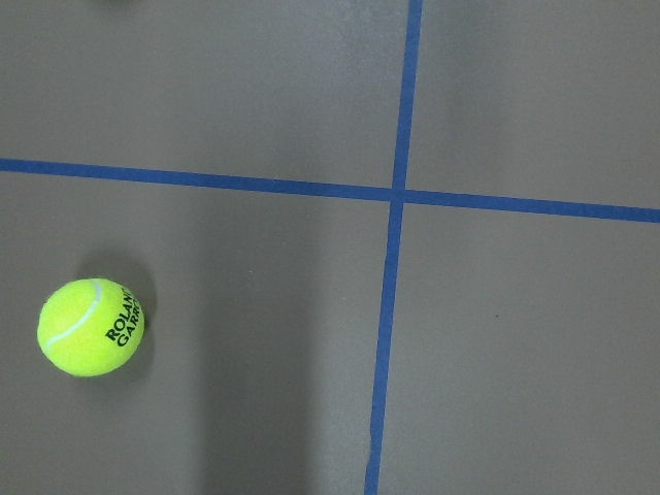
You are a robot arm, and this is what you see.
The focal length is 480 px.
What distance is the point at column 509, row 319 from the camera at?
35.7 cm
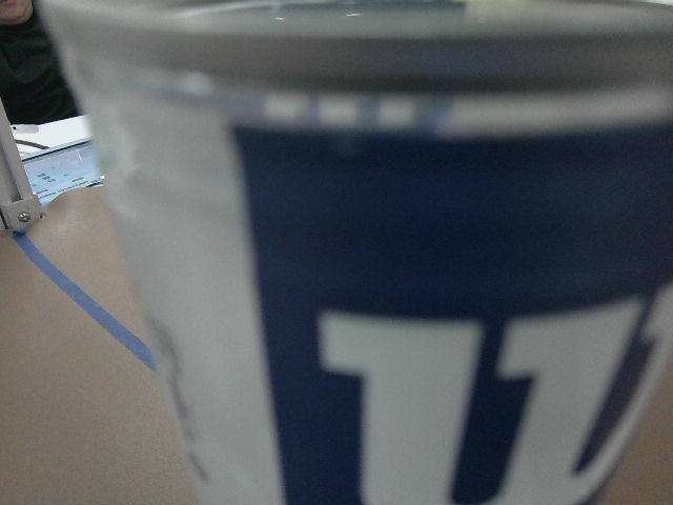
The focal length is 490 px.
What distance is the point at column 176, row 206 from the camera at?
20.2 cm
